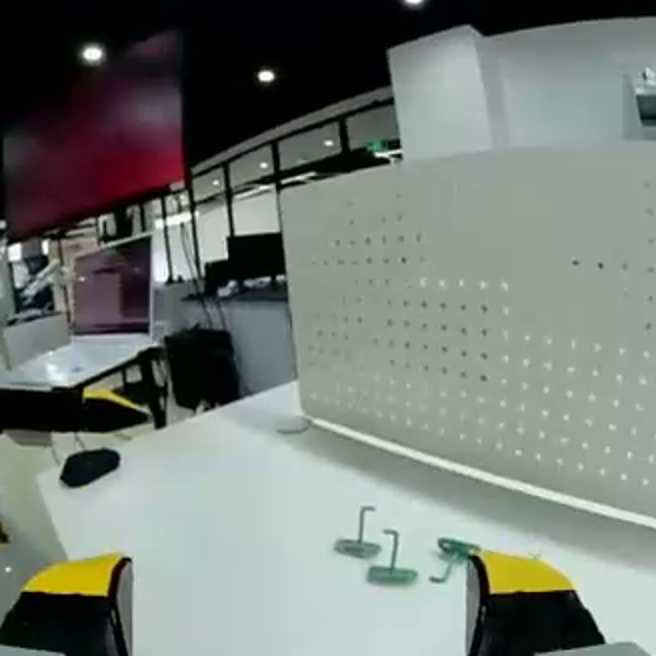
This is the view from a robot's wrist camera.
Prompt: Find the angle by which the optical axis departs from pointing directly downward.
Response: Roughly 79°.

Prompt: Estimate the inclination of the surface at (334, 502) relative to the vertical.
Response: Roughly 90°.

